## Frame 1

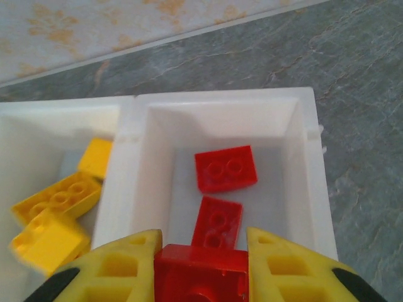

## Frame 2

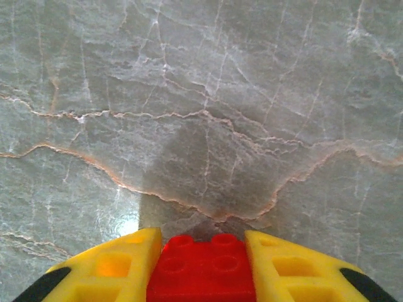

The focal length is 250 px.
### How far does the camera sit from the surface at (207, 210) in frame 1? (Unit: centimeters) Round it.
19 cm

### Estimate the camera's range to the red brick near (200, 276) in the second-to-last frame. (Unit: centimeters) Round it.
7 cm

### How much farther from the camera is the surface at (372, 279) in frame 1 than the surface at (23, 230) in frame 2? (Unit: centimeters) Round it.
8 cm

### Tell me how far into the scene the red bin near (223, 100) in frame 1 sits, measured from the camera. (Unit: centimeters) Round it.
16 cm

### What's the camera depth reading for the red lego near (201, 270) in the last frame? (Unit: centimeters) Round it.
7 cm

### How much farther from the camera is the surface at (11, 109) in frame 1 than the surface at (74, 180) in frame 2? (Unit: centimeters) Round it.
9 cm

